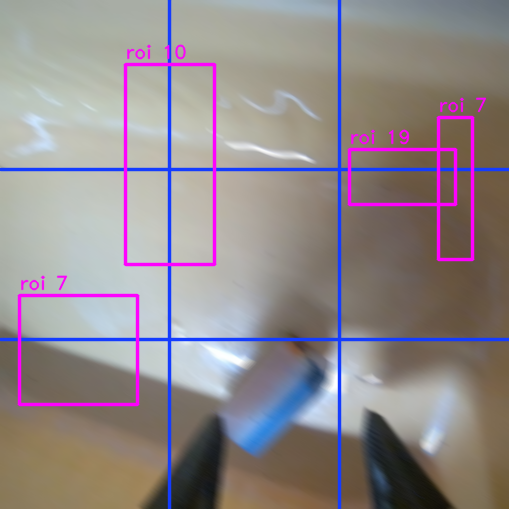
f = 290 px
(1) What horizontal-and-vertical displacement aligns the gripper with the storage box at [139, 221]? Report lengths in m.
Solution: left 0.055 m and up 0.053 m
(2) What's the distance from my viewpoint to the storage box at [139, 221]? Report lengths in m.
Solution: 0.106 m
